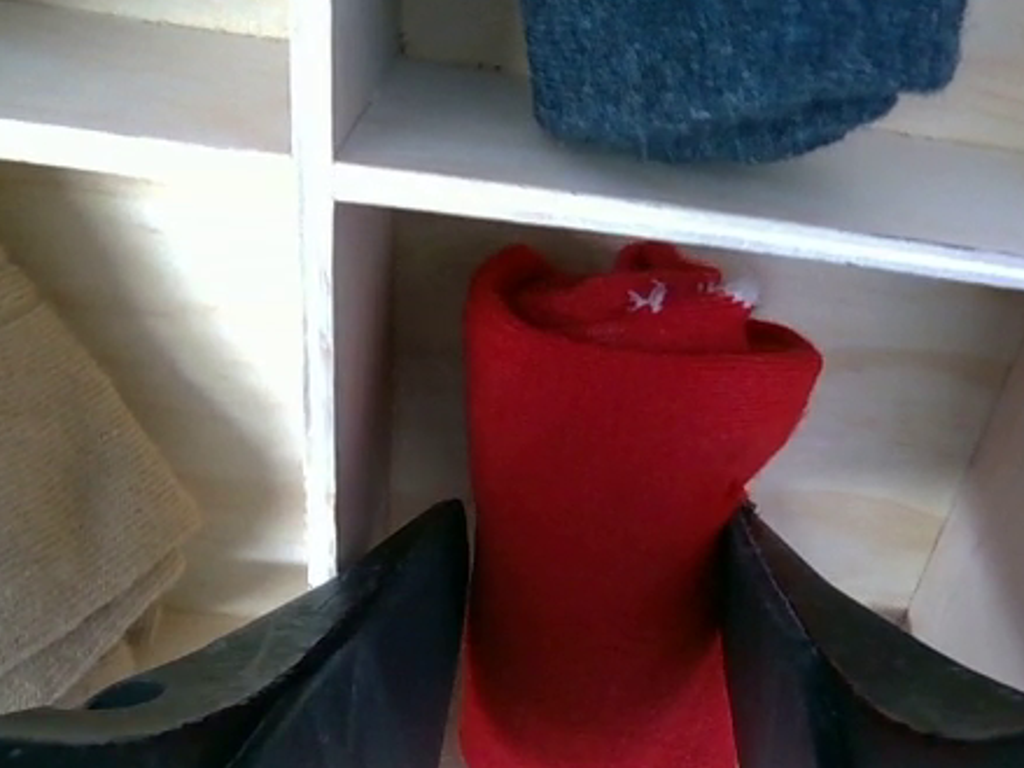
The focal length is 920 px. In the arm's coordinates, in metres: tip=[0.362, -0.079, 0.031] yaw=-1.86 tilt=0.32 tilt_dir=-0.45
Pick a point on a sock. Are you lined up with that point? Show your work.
Sock: at (630, 391)
Going straight down, the gripper lands at: (588, 522)
Offset right in the picture ≈ 0.006 m
Offset up in the picture ≈ 0.034 m
Picture right, in the arm's axes = (cos(yaw), sin(yaw)) = (cos(-1.86), sin(-1.86)) = (-0.285, -0.958)
Picture up, in the arm's axes = (-sin(yaw), cos(yaw)) = (0.958, -0.285)
Move = offset right × picture right + offset up × picture up = 0.006 × (-0.285, -0.958) + 0.034 × (0.958, -0.285) = (0.031, -0.015) m
Goal = tip + move = (0.362, -0.079) + (0.031, -0.015) = (0.393, -0.094) m
Length of the move = √(0.031² + (-0.015)²) = 0.034 m
Lined up (within 0.02 m)? 0.034 ≥ 0.02, so no
